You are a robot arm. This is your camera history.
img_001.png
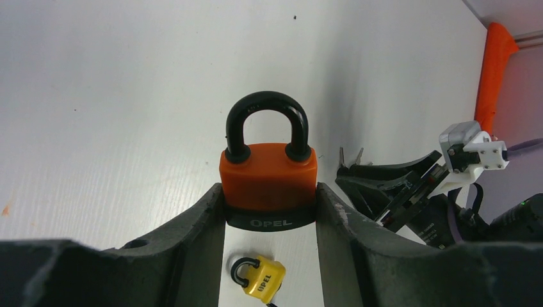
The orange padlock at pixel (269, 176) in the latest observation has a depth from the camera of 12 centimeters.
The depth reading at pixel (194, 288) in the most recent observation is 8 centimeters.
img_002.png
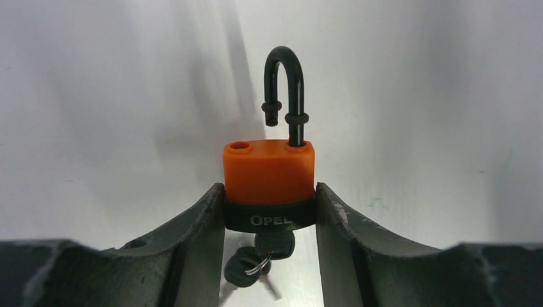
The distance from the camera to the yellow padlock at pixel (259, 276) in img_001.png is 33 centimeters.
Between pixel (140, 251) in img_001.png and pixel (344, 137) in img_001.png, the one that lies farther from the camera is pixel (344, 137) in img_001.png.
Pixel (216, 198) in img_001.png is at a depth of 12 centimeters.
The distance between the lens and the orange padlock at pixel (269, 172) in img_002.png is 12 centimeters.
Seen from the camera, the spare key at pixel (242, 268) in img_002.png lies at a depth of 16 centimeters.
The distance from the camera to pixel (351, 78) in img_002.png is 18 centimeters.
